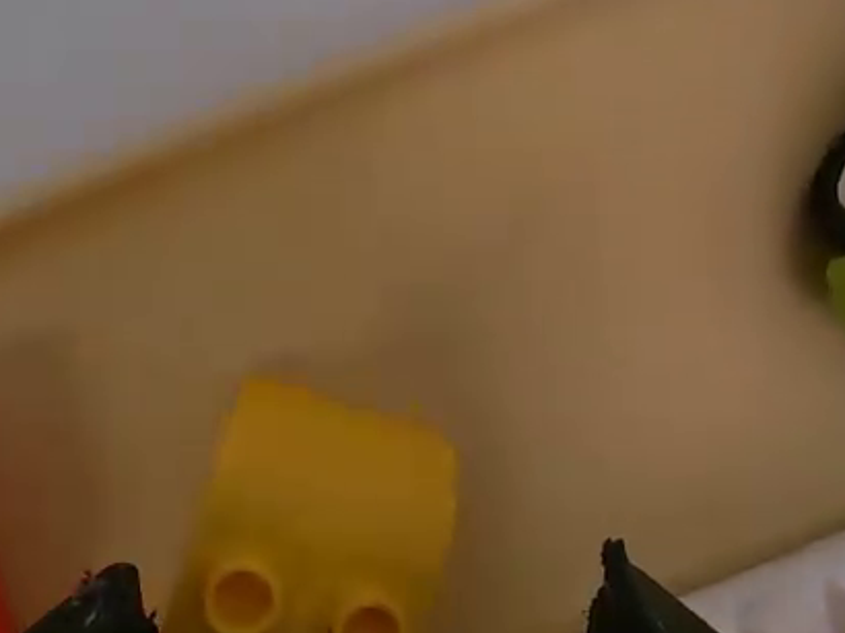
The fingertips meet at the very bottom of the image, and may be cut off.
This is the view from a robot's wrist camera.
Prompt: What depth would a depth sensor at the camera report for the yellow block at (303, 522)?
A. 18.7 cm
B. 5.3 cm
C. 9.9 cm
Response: C

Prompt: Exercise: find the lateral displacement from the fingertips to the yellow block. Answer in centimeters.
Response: left: 0.8 cm

